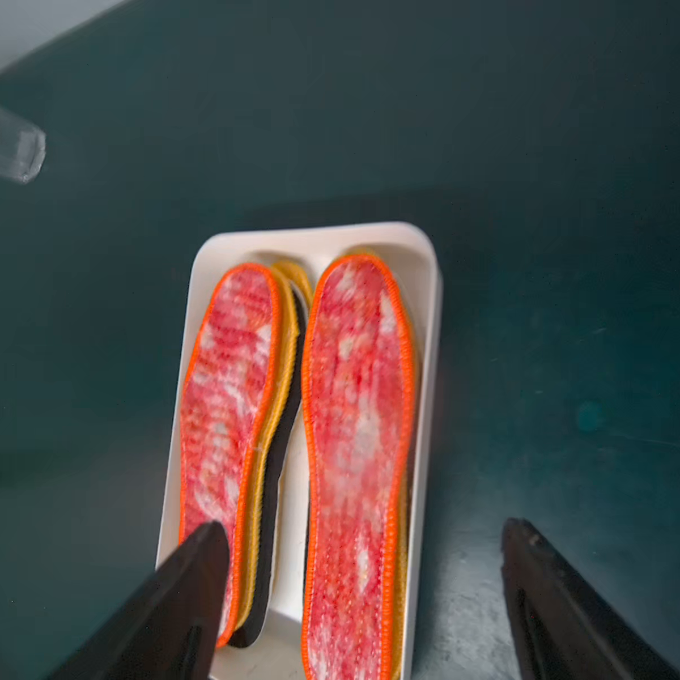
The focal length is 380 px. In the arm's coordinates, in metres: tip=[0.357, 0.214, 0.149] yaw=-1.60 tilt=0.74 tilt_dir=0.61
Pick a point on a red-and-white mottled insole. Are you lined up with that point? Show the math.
Red-and-white mottled insole: at (356, 362)
Going straight down, the gripper lands at: (471, 453)
Gap right in the picture ≈ -0.053 m
Gap up in the picture ≈ 0.048 m
Picture right, in the arm's axes = (cos(yaw), sin(yaw)) = (cos(-1.60), sin(-1.60)) = (-0.029, -1.000)
Picture up, in the arm's axes = (-sin(yaw), cos(yaw)) = (1.000, -0.029)
Move = gap right * picture right + gap up * picture up = -0.053 * (-0.029, -1.000) + 0.048 * (1.000, -0.029) = (0.050, 0.052) m
Goal = tip + move = (0.357, 0.214) + (0.050, 0.052) = (0.407, 0.266) m
Distance to move = sqrt(0.050^2 + 0.052^2) = 0.072 m
Lined up (within 0.02 m)? 0.072 >= 0.02, so no
